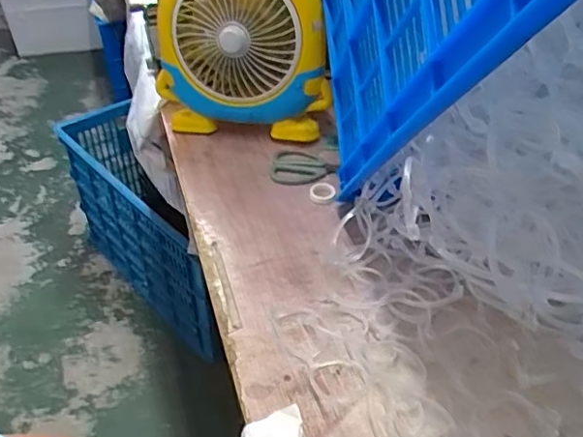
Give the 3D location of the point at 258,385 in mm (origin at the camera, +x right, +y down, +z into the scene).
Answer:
(-32, 160, 539)

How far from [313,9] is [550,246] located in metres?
0.485

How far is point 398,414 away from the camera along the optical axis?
1.684 ft

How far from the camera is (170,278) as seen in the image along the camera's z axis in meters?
1.408

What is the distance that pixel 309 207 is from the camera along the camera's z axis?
0.745 metres

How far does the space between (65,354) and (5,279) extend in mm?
398

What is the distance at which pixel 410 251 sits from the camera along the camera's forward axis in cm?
64.0

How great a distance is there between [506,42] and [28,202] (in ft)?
6.498

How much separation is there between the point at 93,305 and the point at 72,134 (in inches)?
19.28

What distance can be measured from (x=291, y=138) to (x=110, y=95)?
166.9cm

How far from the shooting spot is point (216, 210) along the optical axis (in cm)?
74.7

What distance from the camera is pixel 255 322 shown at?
0.599 metres

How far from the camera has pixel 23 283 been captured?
1.640m

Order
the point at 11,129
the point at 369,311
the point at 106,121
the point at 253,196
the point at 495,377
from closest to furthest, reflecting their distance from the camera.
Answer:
the point at 495,377
the point at 369,311
the point at 253,196
the point at 106,121
the point at 11,129

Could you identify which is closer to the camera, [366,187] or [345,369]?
[345,369]

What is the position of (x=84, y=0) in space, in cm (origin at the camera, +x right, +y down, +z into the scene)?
(-97.9, -103.5, 263.0)

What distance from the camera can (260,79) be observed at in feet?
2.887

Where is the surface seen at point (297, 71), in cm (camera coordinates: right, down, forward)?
(0.9, -21.1, 79.5)

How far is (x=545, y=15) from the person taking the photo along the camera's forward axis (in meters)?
0.243

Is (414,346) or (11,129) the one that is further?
(11,129)

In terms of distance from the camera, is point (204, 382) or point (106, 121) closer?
point (204, 382)

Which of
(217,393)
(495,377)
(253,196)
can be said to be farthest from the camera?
(217,393)

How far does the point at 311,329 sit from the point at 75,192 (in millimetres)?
1650
